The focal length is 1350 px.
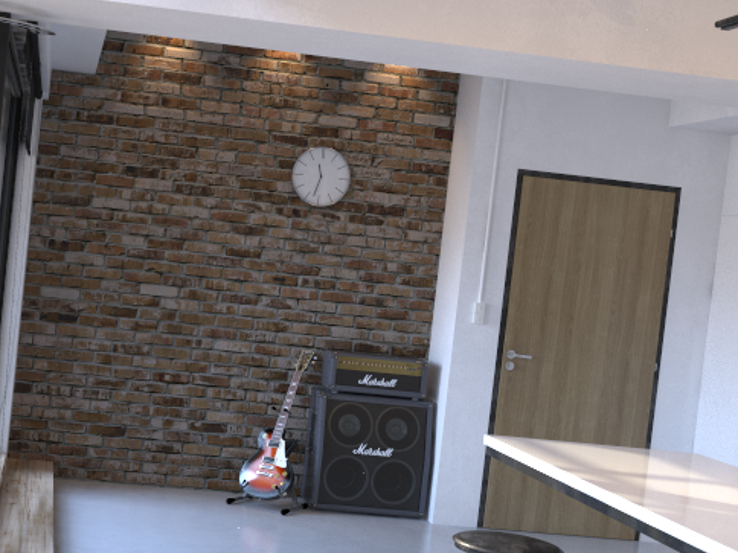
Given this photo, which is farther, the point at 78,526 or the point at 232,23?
the point at 78,526

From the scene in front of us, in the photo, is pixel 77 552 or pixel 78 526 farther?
pixel 78 526

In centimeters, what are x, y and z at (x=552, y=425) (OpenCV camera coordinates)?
(108, 89, 815)

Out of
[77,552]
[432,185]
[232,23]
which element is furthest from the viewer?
[432,185]

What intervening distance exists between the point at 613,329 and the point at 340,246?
169 cm

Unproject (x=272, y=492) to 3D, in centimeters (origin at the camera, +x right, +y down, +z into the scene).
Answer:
(-56, 125, 777)

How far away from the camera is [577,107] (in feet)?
26.7

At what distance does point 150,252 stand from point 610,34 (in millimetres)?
3922

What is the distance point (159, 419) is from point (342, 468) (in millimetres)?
1144

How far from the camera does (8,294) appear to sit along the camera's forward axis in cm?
742

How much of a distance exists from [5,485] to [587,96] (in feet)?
13.2

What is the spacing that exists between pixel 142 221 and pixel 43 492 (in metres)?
1.85

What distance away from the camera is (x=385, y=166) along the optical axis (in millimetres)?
8364

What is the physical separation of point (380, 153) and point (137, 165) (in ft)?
4.87

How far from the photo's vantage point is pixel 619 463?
456 centimetres

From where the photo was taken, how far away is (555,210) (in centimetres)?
811

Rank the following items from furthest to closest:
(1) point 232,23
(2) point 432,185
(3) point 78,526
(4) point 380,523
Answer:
(2) point 432,185
(4) point 380,523
(3) point 78,526
(1) point 232,23

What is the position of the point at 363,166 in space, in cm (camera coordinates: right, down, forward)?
(-4, -67, 833)

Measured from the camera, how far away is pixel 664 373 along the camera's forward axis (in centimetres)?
832

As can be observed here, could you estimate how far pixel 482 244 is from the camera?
803 centimetres

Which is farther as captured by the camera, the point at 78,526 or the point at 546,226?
the point at 546,226

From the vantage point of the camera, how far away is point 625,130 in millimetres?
8212

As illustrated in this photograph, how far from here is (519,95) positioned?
8.06m
